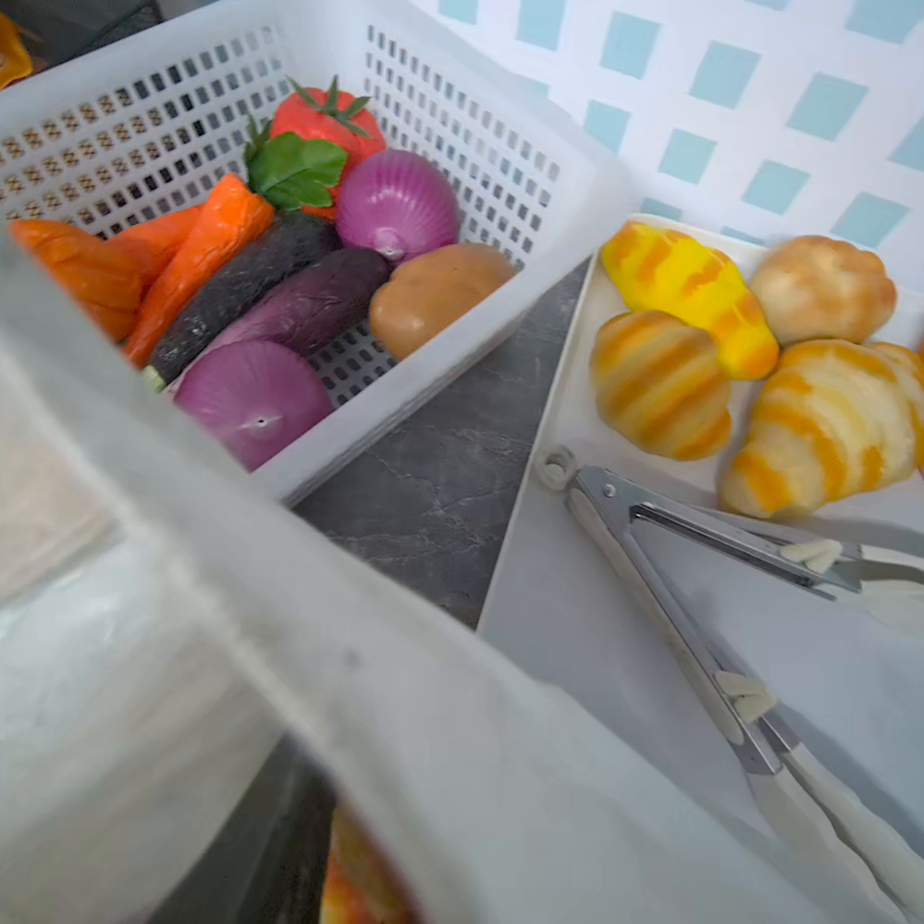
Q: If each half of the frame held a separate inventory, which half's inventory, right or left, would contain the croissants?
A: Right.
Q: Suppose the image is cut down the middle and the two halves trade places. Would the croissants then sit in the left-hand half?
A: Yes.
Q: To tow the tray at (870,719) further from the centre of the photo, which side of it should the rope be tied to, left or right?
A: Right.
